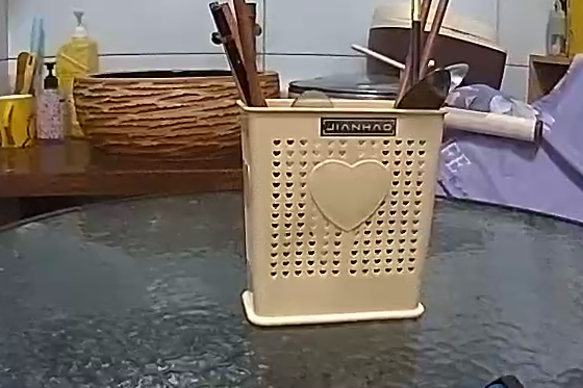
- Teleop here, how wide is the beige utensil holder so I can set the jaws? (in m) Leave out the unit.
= 0.134
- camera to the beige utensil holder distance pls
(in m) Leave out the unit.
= 0.427
